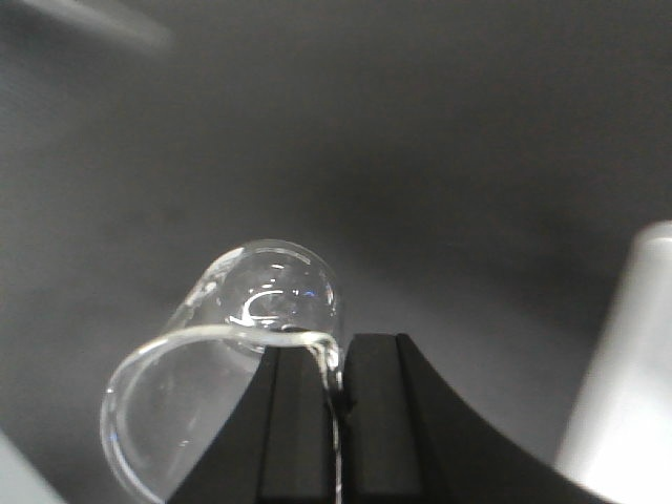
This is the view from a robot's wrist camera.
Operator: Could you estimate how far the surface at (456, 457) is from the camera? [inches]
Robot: Approximately 2.7 inches
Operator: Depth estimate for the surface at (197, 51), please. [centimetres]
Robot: Approximately 45.6 centimetres
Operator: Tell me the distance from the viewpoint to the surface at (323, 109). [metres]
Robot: Approximately 0.381 metres
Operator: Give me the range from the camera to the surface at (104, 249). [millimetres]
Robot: Approximately 415 millimetres
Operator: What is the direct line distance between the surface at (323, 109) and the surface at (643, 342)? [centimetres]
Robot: Approximately 24.9 centimetres
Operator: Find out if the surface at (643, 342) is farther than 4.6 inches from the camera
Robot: Yes
